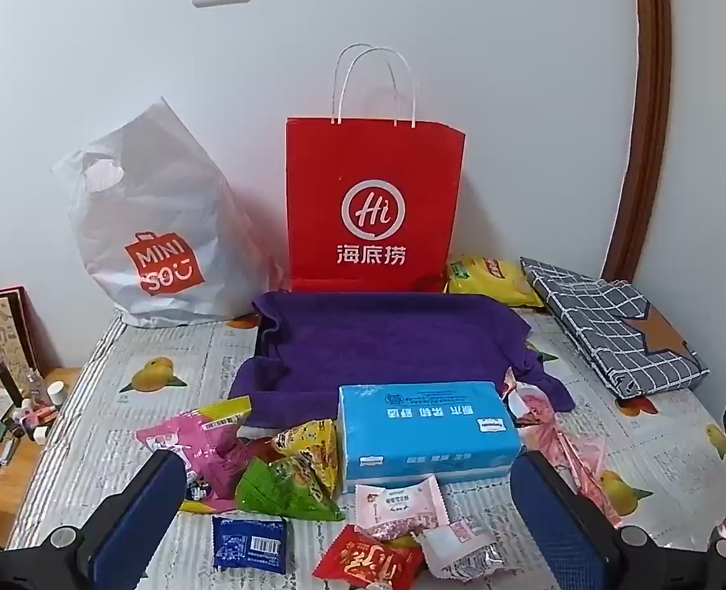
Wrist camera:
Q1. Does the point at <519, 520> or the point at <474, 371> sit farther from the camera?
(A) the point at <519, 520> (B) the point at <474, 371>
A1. B

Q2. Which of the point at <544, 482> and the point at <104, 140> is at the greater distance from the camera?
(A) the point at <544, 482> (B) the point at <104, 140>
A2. B

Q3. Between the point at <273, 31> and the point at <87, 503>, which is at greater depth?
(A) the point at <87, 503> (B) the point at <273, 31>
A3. B

